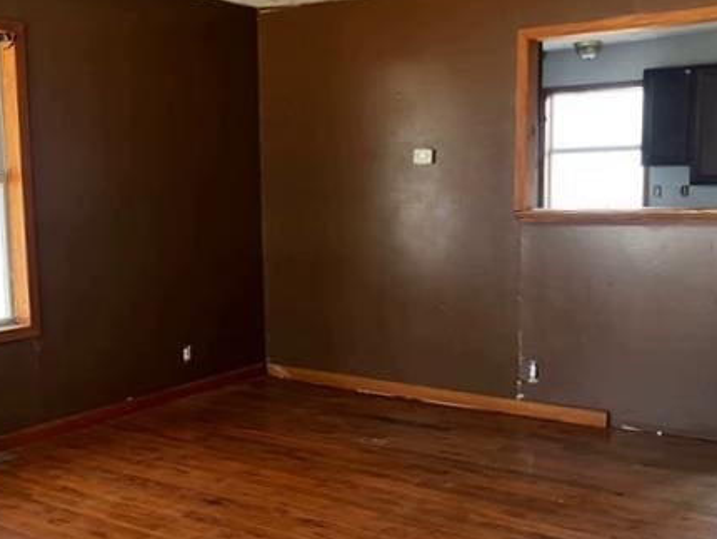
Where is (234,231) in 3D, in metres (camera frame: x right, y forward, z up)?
(-0.83, 5.70, 0.25)

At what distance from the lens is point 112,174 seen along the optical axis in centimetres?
483

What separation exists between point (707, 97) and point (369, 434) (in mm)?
4479

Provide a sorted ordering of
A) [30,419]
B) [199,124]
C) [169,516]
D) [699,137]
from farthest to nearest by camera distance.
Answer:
[699,137] > [199,124] > [30,419] > [169,516]

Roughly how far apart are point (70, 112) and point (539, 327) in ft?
9.33

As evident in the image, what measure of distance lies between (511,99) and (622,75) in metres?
3.26

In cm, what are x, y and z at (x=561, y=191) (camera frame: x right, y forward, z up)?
(194, 834, 75)

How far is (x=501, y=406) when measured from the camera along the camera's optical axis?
5.03 m

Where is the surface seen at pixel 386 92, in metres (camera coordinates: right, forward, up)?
(0.17, 5.35, 1.09)

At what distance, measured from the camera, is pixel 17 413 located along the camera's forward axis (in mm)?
4343

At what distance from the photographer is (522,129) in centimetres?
486

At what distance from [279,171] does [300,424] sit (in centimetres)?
189

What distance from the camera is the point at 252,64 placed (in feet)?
19.0

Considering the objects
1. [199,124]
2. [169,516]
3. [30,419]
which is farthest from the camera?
[199,124]

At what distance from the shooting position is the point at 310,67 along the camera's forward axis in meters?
5.64

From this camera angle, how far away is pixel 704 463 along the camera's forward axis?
13.3ft

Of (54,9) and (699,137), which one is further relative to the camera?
(699,137)

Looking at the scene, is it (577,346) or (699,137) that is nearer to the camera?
(577,346)

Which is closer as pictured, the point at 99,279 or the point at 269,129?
the point at 99,279

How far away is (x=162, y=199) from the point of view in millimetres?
5144

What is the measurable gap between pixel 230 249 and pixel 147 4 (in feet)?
5.29

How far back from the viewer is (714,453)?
166 inches

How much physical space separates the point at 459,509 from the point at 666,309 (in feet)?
5.72
